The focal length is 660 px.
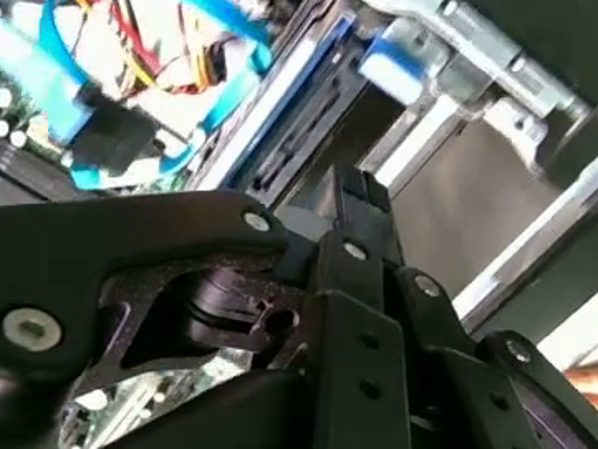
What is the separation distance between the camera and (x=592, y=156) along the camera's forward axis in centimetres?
17.2

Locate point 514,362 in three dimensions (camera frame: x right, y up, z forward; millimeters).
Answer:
(38, -24, 115)

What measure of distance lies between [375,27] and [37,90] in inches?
3.46

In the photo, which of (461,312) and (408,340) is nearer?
(408,340)

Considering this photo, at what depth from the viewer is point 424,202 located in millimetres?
322

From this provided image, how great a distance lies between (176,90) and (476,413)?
0.22 m

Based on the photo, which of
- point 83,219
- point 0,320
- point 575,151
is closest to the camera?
point 0,320

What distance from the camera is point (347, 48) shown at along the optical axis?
0.587ft

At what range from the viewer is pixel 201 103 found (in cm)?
33.4

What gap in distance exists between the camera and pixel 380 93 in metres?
0.18

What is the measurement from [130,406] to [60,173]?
15.8cm

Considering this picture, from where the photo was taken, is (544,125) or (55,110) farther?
(544,125)

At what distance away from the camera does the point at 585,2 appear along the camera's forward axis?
151 mm

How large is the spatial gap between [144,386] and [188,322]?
31.3cm

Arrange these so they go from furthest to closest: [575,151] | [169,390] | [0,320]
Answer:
[169,390] → [575,151] → [0,320]

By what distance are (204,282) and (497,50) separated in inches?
3.82

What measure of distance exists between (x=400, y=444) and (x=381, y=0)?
11.3 centimetres

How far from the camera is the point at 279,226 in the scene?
0.389 feet

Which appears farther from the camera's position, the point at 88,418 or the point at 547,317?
the point at 88,418

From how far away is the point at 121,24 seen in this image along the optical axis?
0.849 ft

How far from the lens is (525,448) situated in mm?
84

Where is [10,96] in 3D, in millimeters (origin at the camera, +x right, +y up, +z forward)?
(-141, 62, 324)

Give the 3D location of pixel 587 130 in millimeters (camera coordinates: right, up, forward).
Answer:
(75, 24, 169)
